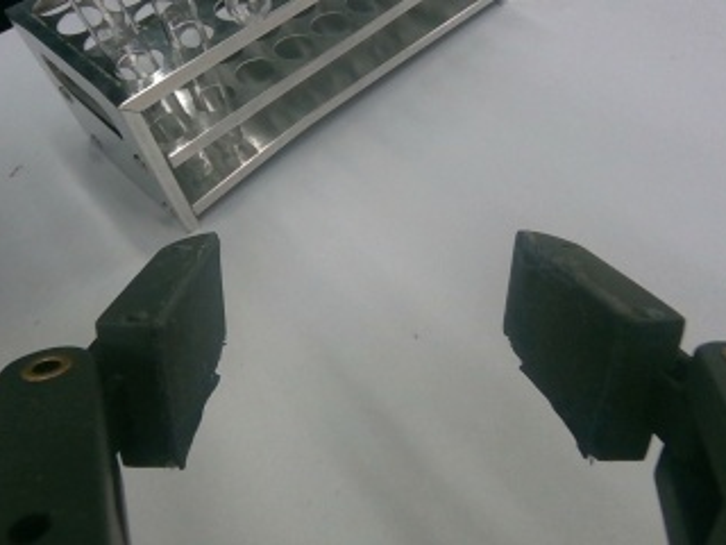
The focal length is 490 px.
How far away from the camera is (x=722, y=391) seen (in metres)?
0.064

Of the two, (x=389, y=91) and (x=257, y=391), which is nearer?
(x=257, y=391)

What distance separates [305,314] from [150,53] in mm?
115

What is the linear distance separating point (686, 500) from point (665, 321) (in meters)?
0.024

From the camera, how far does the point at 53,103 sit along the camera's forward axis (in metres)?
0.285

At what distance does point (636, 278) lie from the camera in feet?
0.649

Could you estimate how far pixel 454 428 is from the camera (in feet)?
0.559

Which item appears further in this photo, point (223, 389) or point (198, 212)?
point (198, 212)

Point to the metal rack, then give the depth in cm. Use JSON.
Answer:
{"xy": [225, 78], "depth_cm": 20.9}

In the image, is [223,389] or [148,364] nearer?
[148,364]

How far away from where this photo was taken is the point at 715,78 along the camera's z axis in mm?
258

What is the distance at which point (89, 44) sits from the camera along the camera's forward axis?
7.21 inches

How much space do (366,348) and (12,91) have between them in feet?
0.931

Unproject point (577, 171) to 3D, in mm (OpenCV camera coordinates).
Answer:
(97, -46, 230)

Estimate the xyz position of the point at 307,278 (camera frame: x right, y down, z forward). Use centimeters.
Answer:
(-2.4, 0.2, 20.7)

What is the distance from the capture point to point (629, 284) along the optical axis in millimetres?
82

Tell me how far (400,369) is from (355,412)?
0.91 inches

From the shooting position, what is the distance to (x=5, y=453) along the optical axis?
5.3 centimetres
